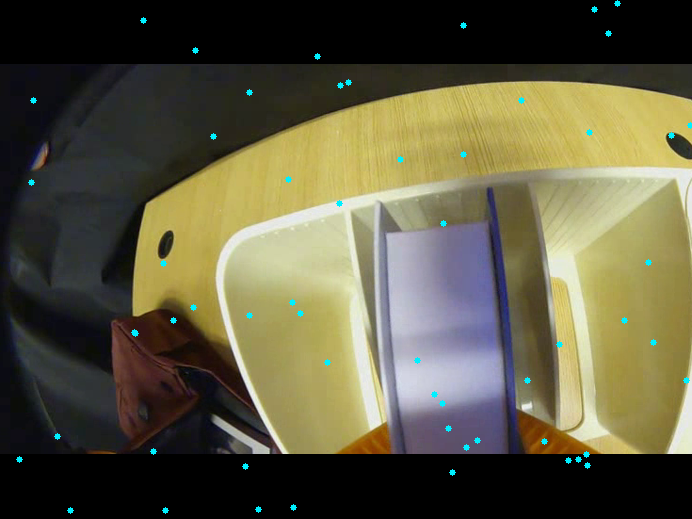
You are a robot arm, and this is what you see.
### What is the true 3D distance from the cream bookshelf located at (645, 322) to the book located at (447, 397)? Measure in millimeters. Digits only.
151

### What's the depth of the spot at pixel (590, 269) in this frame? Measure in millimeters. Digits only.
194

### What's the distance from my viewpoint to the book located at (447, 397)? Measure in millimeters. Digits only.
79

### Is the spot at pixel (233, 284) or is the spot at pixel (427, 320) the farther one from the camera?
spot at pixel (233, 284)

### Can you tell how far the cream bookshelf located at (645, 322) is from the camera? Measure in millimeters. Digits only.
110

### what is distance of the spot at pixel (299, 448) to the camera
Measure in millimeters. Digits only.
178

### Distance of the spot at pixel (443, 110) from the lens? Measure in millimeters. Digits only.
351

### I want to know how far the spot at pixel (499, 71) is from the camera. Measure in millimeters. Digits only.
298

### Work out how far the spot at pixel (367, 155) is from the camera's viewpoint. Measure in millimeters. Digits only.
370

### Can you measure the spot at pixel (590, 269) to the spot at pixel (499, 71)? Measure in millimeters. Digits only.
325

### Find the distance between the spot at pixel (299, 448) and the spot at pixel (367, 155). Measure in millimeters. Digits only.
360

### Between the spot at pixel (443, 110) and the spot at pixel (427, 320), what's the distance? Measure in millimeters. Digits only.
377

